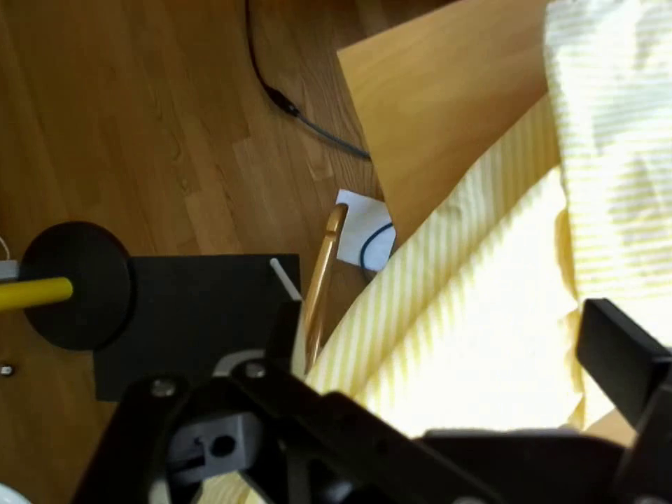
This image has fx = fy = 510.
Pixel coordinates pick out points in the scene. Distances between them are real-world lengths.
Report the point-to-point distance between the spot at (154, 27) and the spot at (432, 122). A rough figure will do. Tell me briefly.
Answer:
About 115 cm apart.
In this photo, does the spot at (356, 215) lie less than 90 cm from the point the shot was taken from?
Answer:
No
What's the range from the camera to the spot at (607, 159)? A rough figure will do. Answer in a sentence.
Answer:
It's roughly 34 cm from the lens.
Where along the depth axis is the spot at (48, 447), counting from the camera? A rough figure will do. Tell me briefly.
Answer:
About 151 cm.
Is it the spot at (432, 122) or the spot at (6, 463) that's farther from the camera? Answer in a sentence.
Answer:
The spot at (6, 463), it's more distant.
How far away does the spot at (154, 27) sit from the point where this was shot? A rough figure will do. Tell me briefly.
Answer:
135 cm, roughly.
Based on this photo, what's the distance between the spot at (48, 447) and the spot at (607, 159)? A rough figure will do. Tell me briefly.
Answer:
Somewhere around 167 cm.
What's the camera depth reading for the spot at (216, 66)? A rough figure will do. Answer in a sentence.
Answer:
It's roughly 132 cm from the lens.
